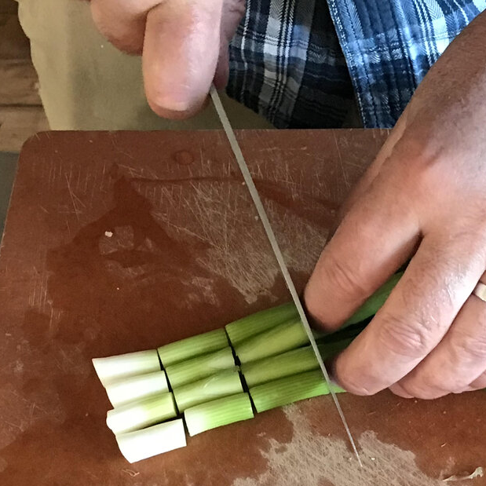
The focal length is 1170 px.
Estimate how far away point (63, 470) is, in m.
0.517
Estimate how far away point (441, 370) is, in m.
0.475
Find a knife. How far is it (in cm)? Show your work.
Location: (279, 257)
Edge pixels: (213, 87), (361, 464)
Span in the image = √((361 − 213)² + (464 − 87)²) = 405 px
Physical span ≈ 17.3 cm
Distance from the camera = focal length × physical span / span in the image = 1170 × 17.3 / 405 = 50.0 cm
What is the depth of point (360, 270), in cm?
45.4
